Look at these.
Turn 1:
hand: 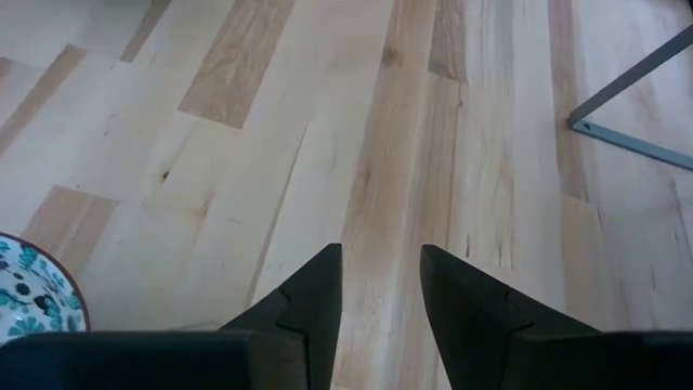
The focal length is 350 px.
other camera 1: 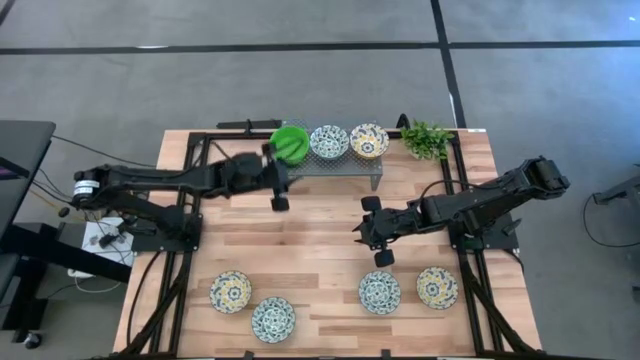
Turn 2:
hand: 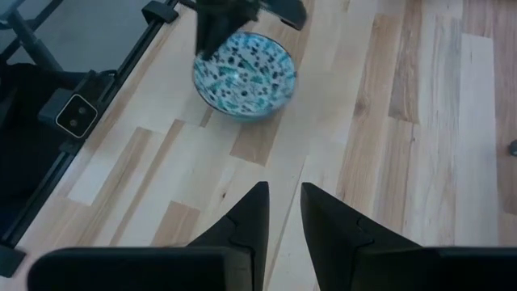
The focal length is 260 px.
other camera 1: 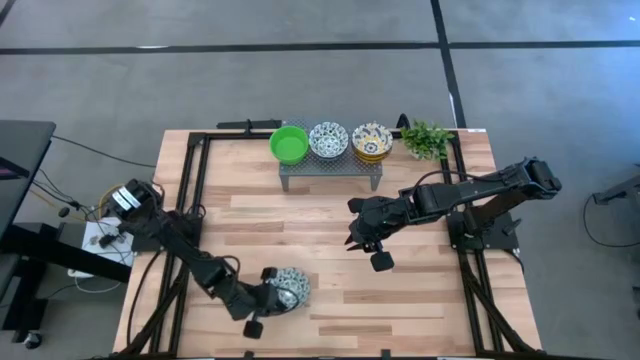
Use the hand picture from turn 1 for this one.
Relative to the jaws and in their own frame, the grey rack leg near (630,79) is 0.211 meters to the right, 0.047 meters up and 0.194 meters forward.
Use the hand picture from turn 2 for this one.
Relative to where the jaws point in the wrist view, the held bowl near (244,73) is 0.025 meters up.
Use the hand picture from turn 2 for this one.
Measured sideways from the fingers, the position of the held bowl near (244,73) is 0.032 meters to the left.
